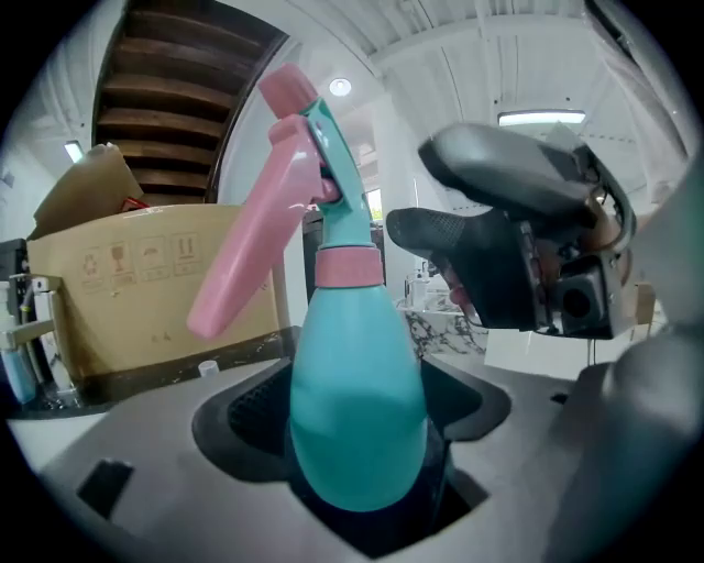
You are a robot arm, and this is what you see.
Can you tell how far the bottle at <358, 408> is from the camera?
2 inches.
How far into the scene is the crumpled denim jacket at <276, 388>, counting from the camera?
Not in view.
